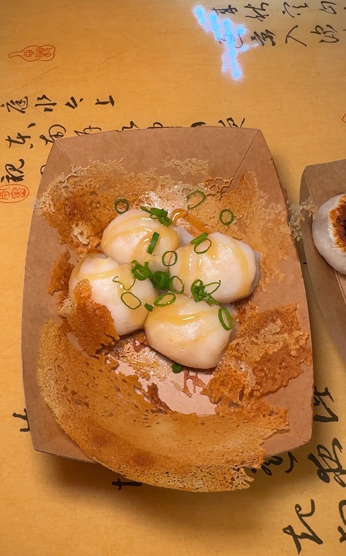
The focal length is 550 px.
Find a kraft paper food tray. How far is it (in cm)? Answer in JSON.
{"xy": [142, 159], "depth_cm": 30.4}
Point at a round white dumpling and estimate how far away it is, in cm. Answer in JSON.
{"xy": [218, 267], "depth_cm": 28.3}
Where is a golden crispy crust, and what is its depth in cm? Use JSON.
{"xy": [121, 397], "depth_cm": 27.6}
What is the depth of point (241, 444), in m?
0.249
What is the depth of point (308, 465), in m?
0.281
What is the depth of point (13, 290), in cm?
31.3
